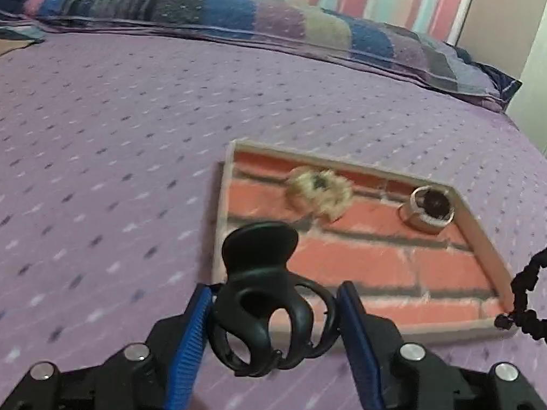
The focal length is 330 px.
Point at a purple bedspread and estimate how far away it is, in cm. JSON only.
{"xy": [57, 199], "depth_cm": 29.3}
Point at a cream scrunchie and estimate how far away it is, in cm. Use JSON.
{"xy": [320, 191], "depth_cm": 37.3}
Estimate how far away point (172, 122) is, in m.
0.465
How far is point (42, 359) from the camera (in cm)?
16.8
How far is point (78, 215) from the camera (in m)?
0.285
